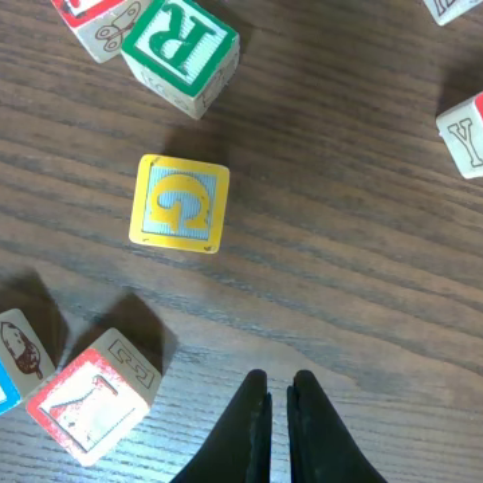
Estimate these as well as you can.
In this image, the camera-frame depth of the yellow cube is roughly 14.5 cm.
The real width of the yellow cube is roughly 3.0 cm.
